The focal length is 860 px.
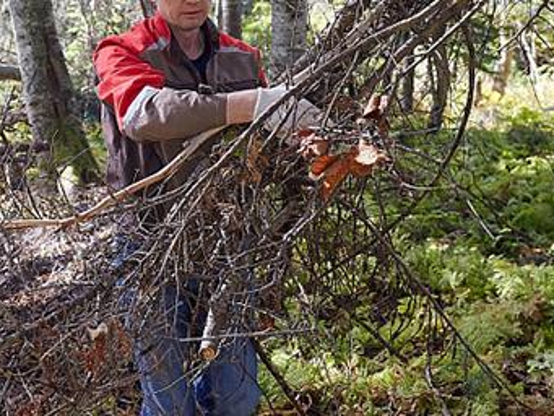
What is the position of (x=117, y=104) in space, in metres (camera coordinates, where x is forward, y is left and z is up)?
(2.82, 0.53, 0.34)

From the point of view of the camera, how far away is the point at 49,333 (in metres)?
2.73

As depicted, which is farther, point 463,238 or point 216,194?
point 463,238

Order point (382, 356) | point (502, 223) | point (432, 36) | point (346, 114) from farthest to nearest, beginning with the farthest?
point (502, 223)
point (382, 356)
point (432, 36)
point (346, 114)

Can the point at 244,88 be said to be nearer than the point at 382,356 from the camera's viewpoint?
Yes

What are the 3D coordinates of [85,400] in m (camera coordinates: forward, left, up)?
(2.73, 0.61, -0.62)

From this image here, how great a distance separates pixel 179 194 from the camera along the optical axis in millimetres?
2657

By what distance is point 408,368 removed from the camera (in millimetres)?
4735

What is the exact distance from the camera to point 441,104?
2986 millimetres

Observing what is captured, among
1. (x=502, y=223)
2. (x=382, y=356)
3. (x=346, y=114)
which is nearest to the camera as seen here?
(x=346, y=114)

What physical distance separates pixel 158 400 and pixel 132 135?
38.7 inches

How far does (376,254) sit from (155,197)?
821 mm

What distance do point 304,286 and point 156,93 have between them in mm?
813

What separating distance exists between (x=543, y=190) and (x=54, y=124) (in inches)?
191

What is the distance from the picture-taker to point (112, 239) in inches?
111

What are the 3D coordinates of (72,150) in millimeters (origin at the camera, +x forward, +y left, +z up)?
(8203, 1975, 558)

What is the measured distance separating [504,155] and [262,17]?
7.12 m

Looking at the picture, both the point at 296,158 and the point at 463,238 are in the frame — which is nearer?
the point at 296,158

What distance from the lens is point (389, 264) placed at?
3091 millimetres

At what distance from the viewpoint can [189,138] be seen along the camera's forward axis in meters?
2.78

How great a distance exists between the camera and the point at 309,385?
457cm

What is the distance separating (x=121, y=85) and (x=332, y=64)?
74 cm

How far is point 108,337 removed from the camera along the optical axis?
8.74 ft
